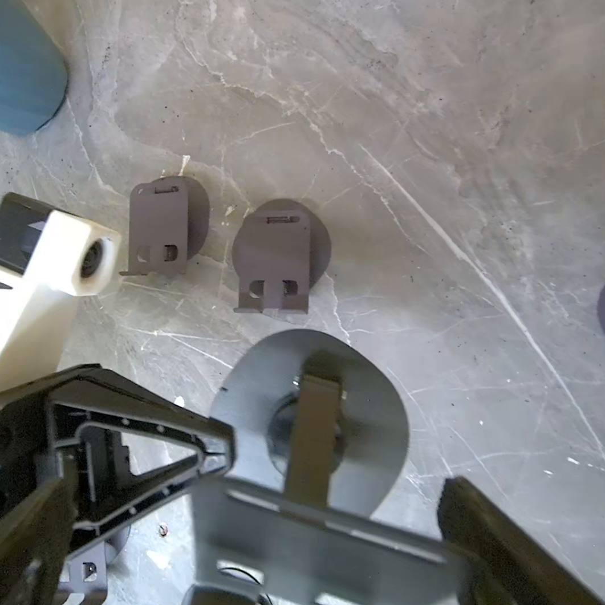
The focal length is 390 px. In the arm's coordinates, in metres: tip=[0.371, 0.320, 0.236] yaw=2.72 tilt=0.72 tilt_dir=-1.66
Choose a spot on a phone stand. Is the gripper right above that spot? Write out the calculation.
Phone stand: pixel (312, 399)
Spot straight below the gripper: (327, 410)
Error right in the picture ≈ 0.009 m, ignoring height (the point only appears left of the landing spot because of the viewpoint)
Error up in the picture ≈ 0.019 m
Picture right, in the arm's axes = (cos(yaw), sin(yaw)) = (cos(2.72), sin(2.72)) = (-0.912, 0.409)
Picture up, in the arm's axes = (-sin(yaw), cos(yaw)) = (-0.409, -0.912)
Move = error right * picture right + error up * picture up = 0.009 * (-0.912, 0.409) + 0.019 * (-0.409, -0.912) = (-0.016, -0.014) m
Goal = tip + move = (0.371, 0.320) + (-0.016, -0.014) = (0.355, 0.306) m
Distance to move = sqrt((-0.016)^2 + (-0.014)^2) = 0.021 m
Lined up (within 0.02 m)? 0.021 >= 0.02, so no
